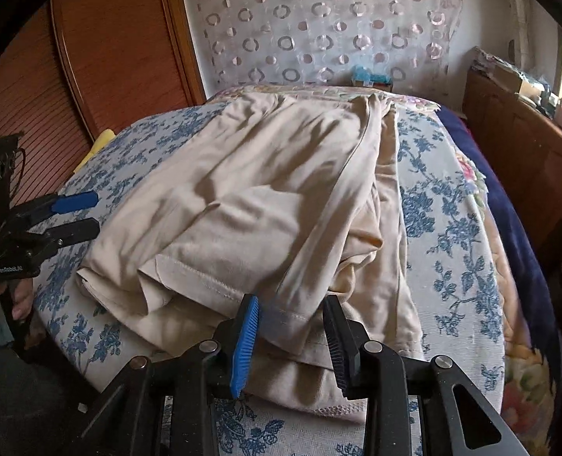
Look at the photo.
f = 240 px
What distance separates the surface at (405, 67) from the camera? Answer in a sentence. The surface at (405, 67) sits 1.44 m from the camera.
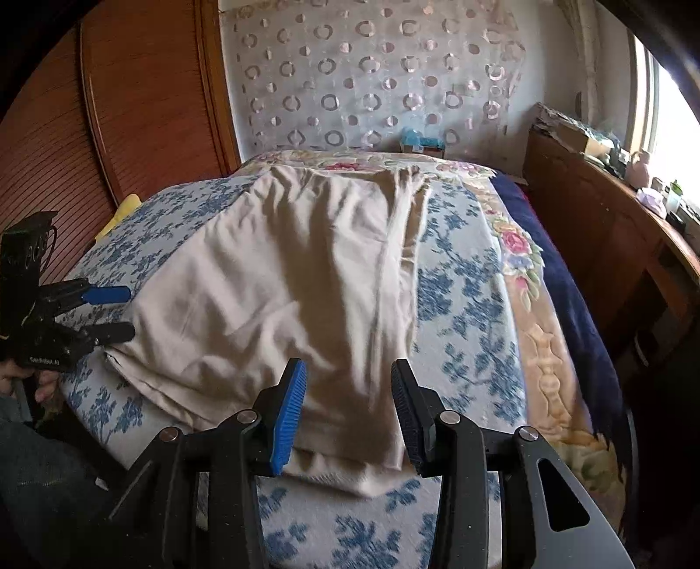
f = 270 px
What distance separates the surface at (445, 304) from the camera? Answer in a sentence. The surface at (445, 304) sits 0.26 m from the camera.
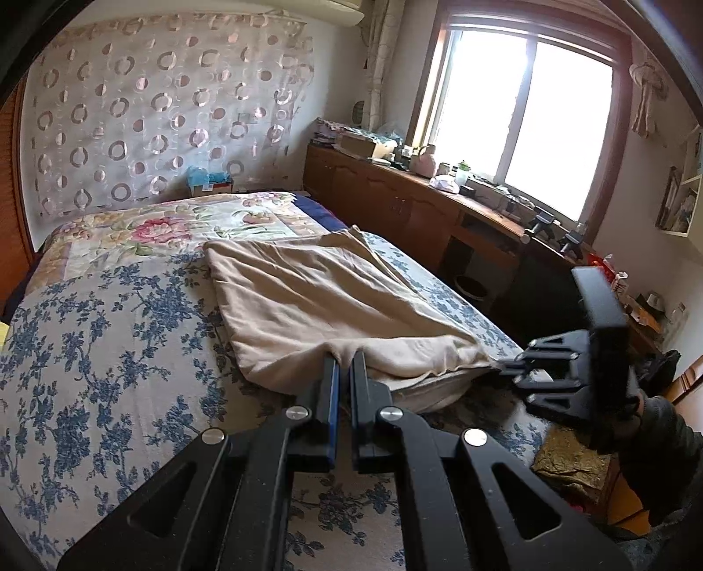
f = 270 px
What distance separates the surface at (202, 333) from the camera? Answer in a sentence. The surface at (202, 333) sits 0.24 m from the camera.
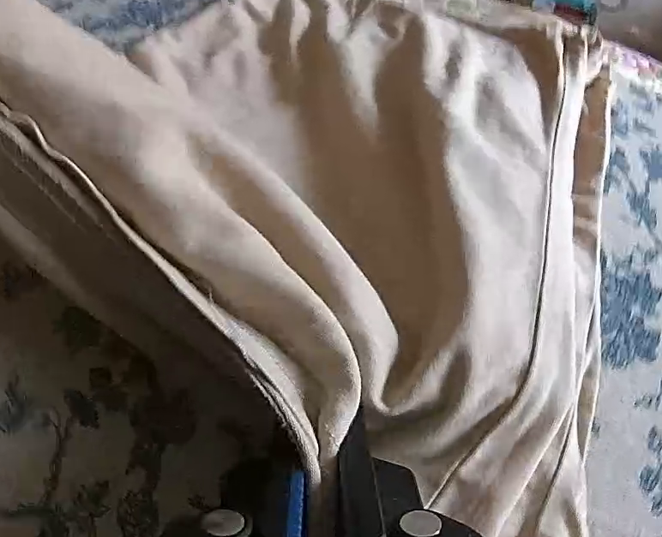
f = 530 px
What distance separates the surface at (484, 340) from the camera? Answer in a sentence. The surface at (484, 340) sits 0.15 m from the camera.
